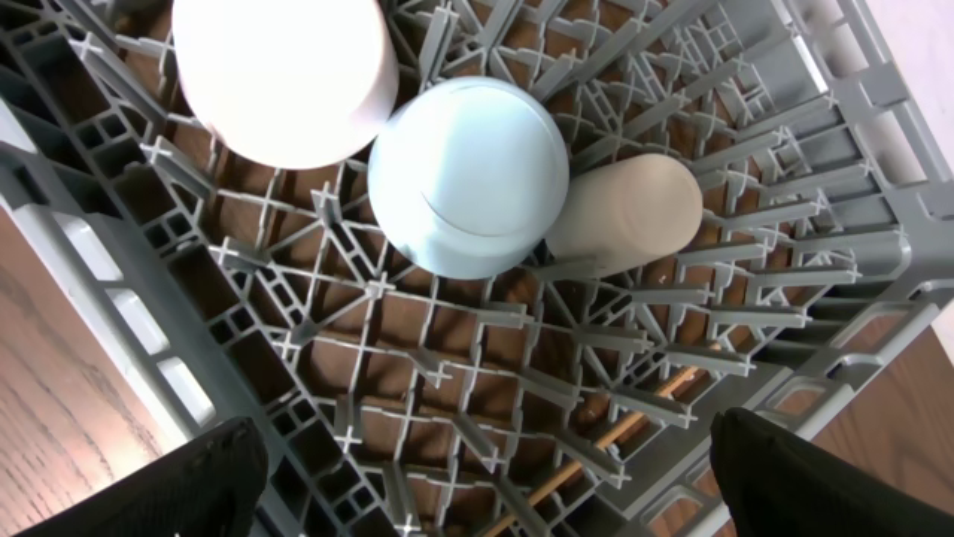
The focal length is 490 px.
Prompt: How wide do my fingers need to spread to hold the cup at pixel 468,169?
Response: Looks like 102 millimetres.

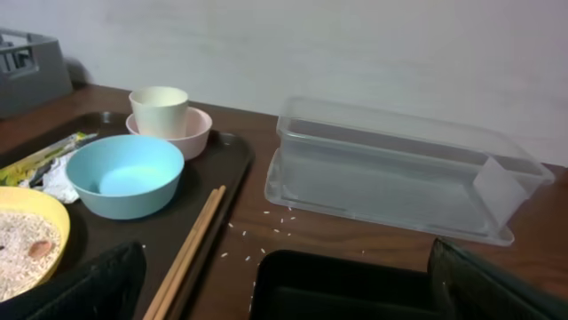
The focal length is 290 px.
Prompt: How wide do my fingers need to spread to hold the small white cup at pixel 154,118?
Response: Looks like 65 millimetres.

